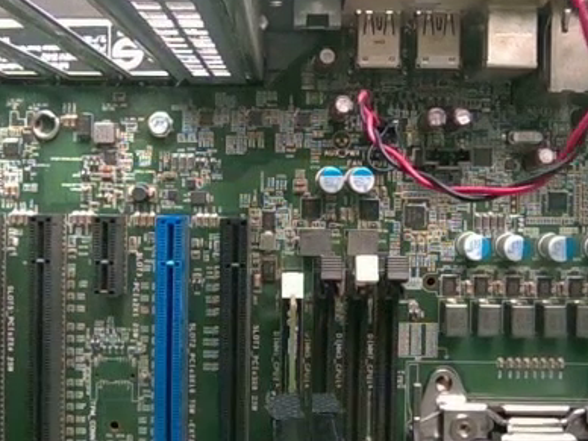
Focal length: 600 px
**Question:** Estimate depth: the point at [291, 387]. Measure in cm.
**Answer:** Its depth is about 19.0 cm.

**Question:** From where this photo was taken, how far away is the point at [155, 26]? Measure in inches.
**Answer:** Roughly 4.7 in.

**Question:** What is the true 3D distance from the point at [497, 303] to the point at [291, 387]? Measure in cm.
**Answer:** Estimated: 7.1 cm.

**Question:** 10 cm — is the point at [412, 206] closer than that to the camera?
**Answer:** No.

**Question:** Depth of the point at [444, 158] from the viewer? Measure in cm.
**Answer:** 18.9 cm from the camera.

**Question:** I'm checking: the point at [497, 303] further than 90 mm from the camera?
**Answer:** Yes.

